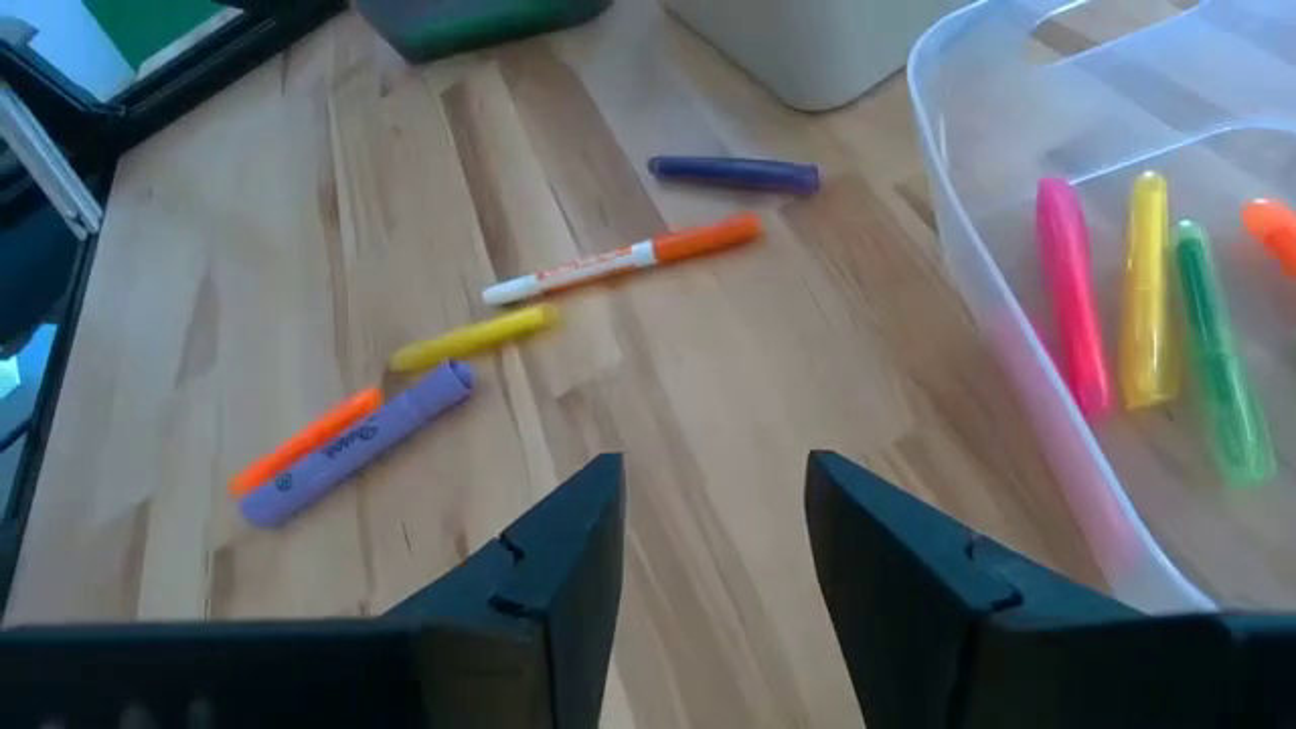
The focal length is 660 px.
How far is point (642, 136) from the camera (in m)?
0.345
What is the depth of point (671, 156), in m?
0.320
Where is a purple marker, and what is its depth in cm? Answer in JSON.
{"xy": [312, 476], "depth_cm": 29.7}
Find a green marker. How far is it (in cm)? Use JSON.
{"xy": [1230, 406], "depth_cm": 18.7}
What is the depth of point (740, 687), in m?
0.201
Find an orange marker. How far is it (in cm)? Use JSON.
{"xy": [361, 403], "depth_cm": 31.3}
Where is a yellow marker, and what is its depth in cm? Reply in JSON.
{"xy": [474, 337], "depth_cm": 30.8}
